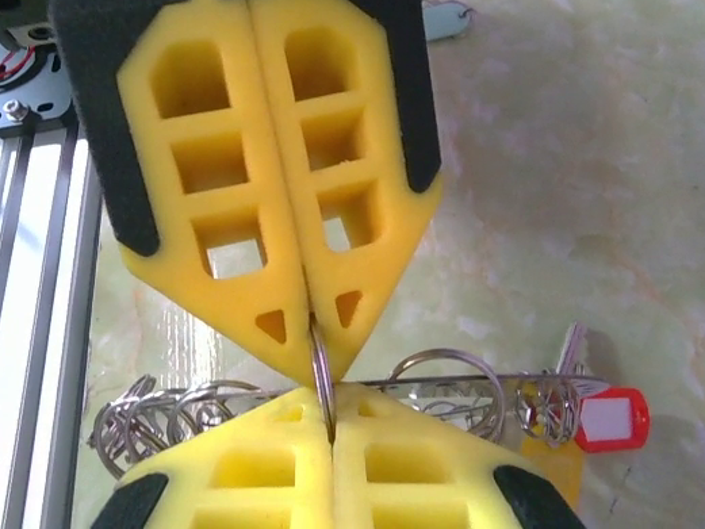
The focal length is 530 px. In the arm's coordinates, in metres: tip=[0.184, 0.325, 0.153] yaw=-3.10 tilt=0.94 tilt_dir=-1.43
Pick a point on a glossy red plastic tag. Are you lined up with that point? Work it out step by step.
Glossy red plastic tag: pixel (608, 418)
Going straight down, the gripper lands at: (380, 457)
Error right in the image ~ 0.084 m
Error up in the image ~ 0.008 m
Image right, in the arm's axes = (cos(yaw), sin(yaw)) = (cos(-3.10), sin(-3.10)) = (-0.999, -0.042)
Image up, in the arm's axes = (-sin(yaw), cos(yaw)) = (0.042, -0.999)
Move = error right * image right + error up * image up = 0.084 * (-0.999, -0.042) + 0.008 * (0.042, -0.999) = (-0.084, -0.012) m
Target = tip + move = (0.184, 0.325) + (-0.084, -0.012) = (0.100, 0.313) m
Distance to move = sqrt((-0.084)**2 + (-0.012)**2) = 0.085 m
Lined up (within 0.02 m)? 0.085 >= 0.02, so no
